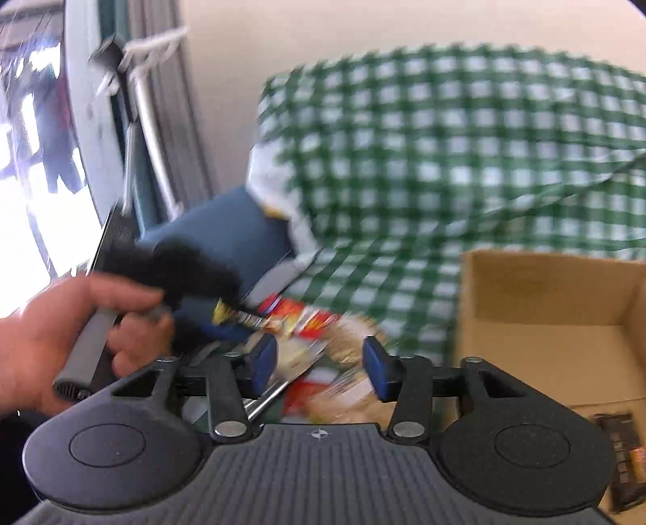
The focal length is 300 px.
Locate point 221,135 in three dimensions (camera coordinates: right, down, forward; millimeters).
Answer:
(-341, -466, 928)

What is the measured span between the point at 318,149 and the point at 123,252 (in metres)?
0.459

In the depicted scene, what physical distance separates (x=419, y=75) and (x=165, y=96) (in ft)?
2.492

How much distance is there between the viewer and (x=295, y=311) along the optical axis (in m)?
0.468

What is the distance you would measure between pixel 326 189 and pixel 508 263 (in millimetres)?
398

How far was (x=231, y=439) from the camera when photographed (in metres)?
0.054

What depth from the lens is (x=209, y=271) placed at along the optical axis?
0.261 metres

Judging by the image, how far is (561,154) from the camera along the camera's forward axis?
15.74 inches

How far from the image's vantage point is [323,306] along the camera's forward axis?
0.484m

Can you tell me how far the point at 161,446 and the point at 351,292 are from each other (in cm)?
46.2

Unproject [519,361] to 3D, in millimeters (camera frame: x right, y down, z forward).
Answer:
(235, 107, 287)

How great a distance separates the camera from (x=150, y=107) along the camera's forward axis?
62.9 cm

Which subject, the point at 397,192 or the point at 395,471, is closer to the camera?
the point at 395,471

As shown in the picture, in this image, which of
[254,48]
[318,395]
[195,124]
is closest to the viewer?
[318,395]

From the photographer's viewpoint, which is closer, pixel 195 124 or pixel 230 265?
pixel 230 265

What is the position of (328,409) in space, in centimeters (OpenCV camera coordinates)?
(0.8, 13.9, 28.0)

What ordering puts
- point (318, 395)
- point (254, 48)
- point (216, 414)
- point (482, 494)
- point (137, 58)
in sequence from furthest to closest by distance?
1. point (254, 48)
2. point (137, 58)
3. point (318, 395)
4. point (216, 414)
5. point (482, 494)

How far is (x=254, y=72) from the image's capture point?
756mm

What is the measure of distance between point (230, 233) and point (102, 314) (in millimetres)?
314

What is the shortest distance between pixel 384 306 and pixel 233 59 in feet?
2.832

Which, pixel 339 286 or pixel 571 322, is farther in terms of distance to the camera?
pixel 339 286

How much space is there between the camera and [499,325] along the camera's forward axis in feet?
1.130

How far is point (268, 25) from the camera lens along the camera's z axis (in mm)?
652
